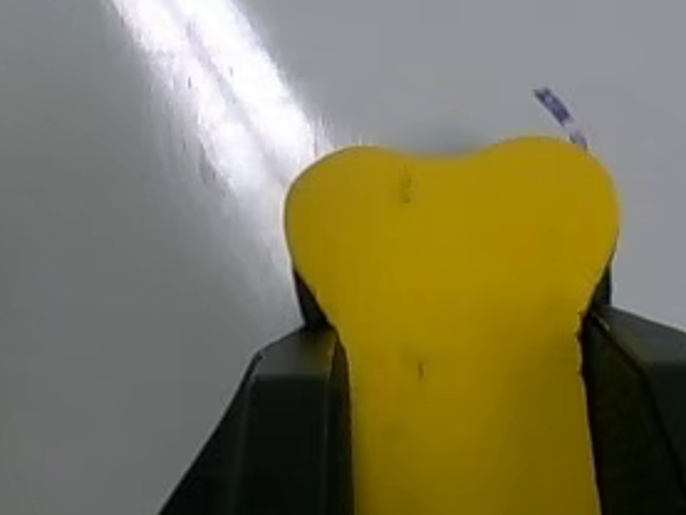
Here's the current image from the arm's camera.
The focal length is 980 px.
[request] Checking: how far is pixel (35, 323) from pixel (429, 6)? (Unit: centimeters) Digits only.
[reply] 6.4
[request] Looking at this photo, what's the depth of pixel (496, 385)? (Unit: centimeters) Digits only.
[reply] 9.1
[request] Camera-wise, pixel (288, 380) or pixel (35, 323), which is closer?
[reply] pixel (288, 380)
